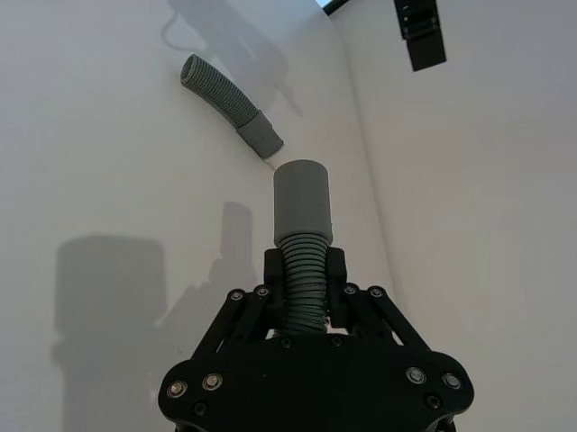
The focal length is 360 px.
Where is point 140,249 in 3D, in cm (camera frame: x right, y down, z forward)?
(-9.1, 2.1, 21.5)

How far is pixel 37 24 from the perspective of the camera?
0.211 m

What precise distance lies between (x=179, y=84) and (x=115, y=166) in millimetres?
109

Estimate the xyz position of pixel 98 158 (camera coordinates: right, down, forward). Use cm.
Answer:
(-11.6, -3.5, 21.3)

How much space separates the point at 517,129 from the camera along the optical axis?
0.508m

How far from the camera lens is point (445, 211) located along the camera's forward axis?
1.828 ft

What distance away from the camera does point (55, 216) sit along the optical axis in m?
0.186

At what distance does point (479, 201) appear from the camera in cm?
52.9

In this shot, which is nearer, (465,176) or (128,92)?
(128,92)

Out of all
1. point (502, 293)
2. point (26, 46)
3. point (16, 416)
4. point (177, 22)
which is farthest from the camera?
point (502, 293)

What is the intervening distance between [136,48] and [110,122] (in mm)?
79

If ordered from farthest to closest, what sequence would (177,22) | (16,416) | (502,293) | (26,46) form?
1. (502,293)
2. (177,22)
3. (26,46)
4. (16,416)

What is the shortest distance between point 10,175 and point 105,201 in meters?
0.047

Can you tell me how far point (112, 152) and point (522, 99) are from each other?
1.811 feet

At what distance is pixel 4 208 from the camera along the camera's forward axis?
16.8 centimetres

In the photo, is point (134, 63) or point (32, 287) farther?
point (134, 63)

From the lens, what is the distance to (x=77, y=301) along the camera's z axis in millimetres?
180

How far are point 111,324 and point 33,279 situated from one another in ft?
0.143

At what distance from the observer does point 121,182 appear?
221mm

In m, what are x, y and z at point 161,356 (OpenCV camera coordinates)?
(-0.074, 0.082, 0.203)

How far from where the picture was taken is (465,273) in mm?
525

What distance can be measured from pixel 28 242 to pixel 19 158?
4.4 cm

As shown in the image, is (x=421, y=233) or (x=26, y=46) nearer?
(x=26, y=46)
